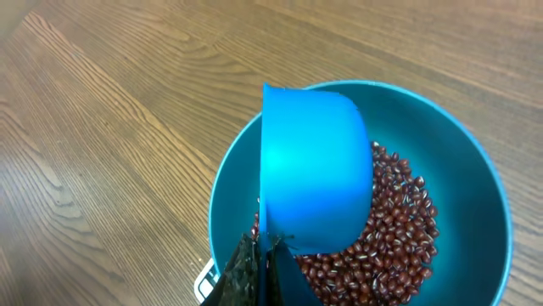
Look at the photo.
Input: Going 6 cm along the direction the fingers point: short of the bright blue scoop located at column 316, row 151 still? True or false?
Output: False
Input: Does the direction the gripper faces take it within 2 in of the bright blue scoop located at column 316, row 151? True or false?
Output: True
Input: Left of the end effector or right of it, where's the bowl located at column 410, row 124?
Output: Right
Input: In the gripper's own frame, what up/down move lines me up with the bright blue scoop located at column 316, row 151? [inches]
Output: 1.1 in up
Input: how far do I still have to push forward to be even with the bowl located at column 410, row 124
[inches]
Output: Around 4.1 in
